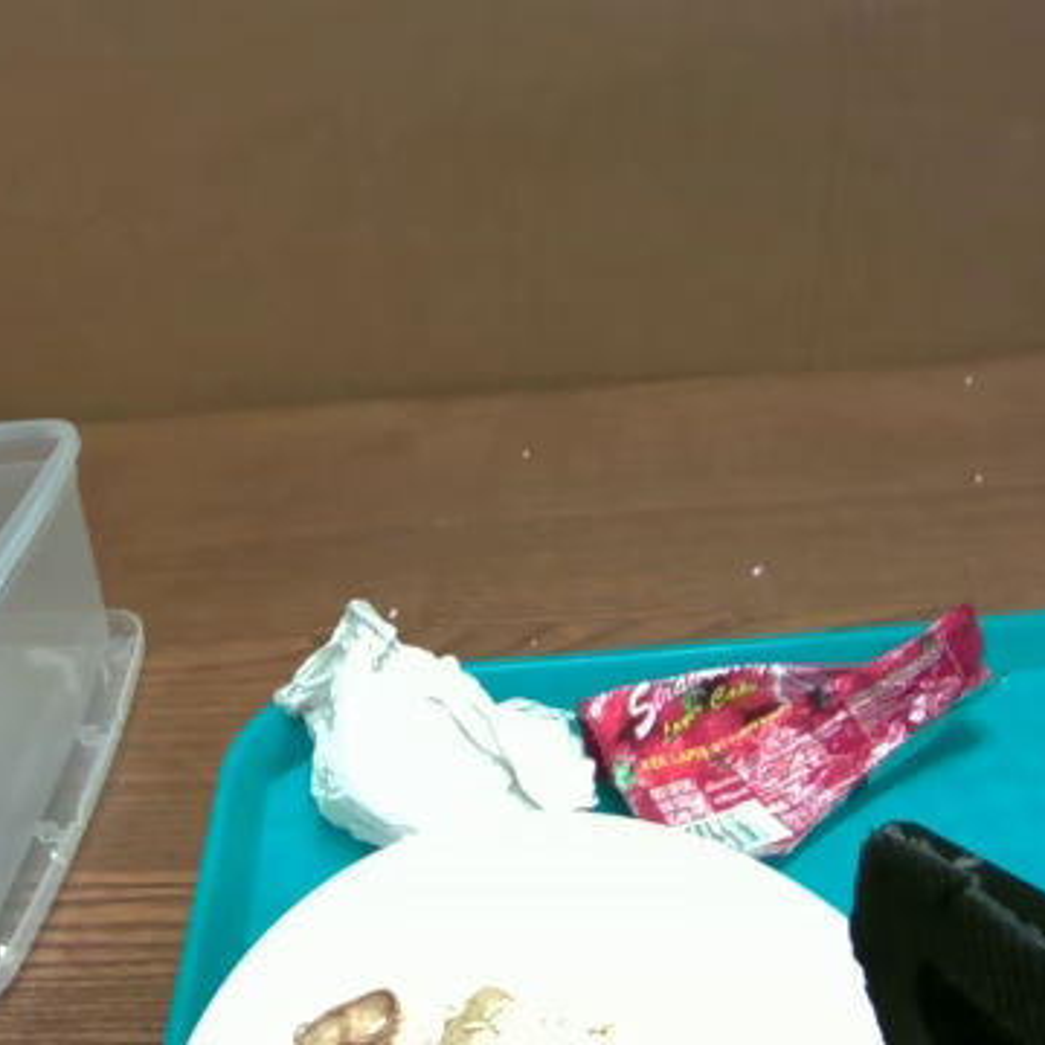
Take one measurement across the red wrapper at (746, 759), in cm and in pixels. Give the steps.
Actual size ≈ 10.9 cm
Endpoints: (618, 790), (946, 712)
Apparent size = sqrt((946 - 618)^2 + (790 - 712)^2) = 337 px
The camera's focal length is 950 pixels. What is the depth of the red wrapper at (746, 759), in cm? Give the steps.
Depth = focal length * actual size / apparent size = 950 * 10.9 / 337 = 30.7 cm
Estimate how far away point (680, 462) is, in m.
0.507
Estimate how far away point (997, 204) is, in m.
0.538
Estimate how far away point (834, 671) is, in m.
0.311
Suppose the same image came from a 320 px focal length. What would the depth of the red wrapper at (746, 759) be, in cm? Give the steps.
Depth = focal length * actual size / apparent size = 320 * 10.9 / 337 = 10.4 cm
